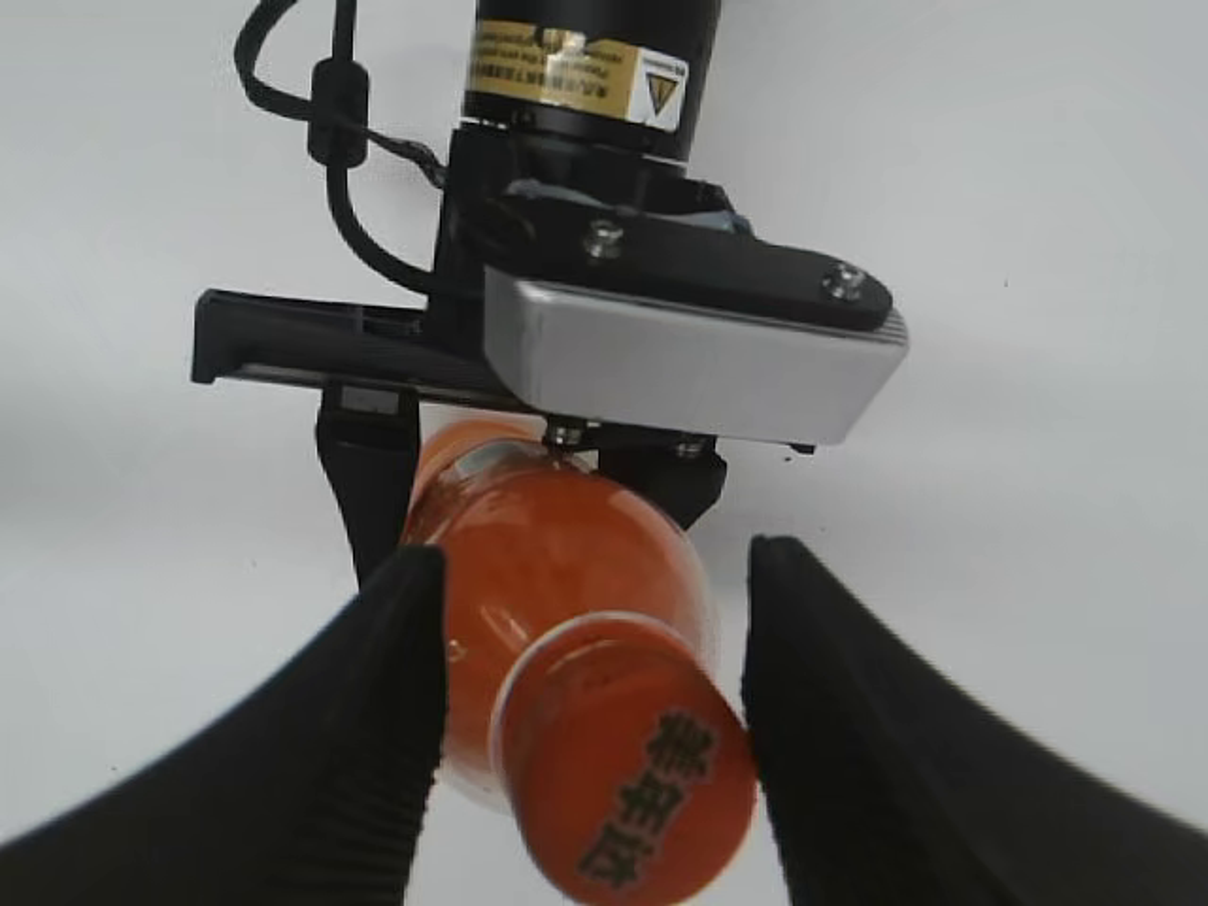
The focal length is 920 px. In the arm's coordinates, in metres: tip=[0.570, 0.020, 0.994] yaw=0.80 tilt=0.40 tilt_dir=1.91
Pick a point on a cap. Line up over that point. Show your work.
Cap: at (652, 801)
Going straight down, the gripper lands at: (599, 614)
Gap right in the picture ≈ 0.003 m
Gap up in the picture ≈ -0.017 m
Picture right, in the arm's axes = (cos(yaw), sin(yaw)) = (cos(0.80), sin(0.80)) = (0.697, 0.717)
Picture up, in the arm's axes = (-sin(yaw), cos(yaw)) = (-0.717, 0.697)
Move = gap right × picture right + gap up × picture up = 0.003 × (0.697, 0.717) + (-0.017) × (-0.717, 0.697) = (0.014, -0.010) m
Target = tip + move = (0.570, 0.020) + (0.014, -0.010) = (0.584, 0.010) m
Length of the move = √(0.014² + (-0.010)²) = 0.017 m
Lined up already (within 0.02 m)? 0.017 < 0.02, so yes
